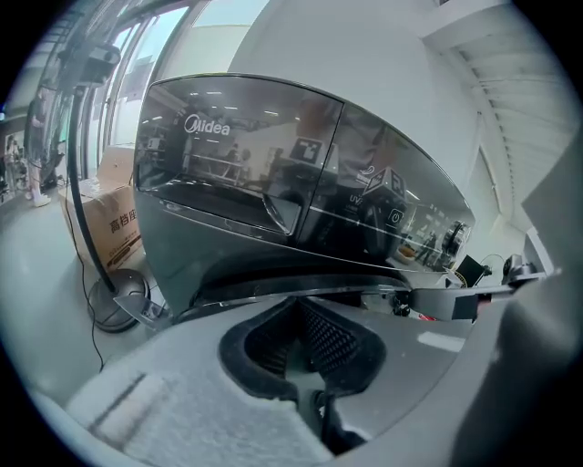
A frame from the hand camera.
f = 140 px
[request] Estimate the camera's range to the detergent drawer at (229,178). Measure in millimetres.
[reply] ~102 millimetres
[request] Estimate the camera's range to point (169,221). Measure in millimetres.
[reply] ~119 millimetres
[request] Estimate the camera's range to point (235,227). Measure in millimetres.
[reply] ~120 millimetres
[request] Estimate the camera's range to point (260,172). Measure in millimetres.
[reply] ~101 millimetres
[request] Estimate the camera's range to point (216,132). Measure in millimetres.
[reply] ~87 millimetres
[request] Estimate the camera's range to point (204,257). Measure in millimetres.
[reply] ~138 millimetres
